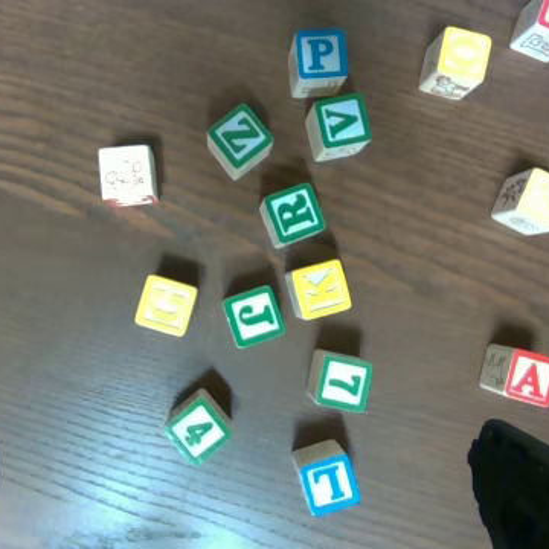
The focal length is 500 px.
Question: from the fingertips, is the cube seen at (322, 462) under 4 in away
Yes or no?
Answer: no

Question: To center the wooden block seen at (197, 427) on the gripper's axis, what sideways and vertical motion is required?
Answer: 18 mm to the left / 134 mm down

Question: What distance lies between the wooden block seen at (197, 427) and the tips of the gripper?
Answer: roughly 201 mm

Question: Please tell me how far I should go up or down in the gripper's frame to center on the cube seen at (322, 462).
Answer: 154 mm down

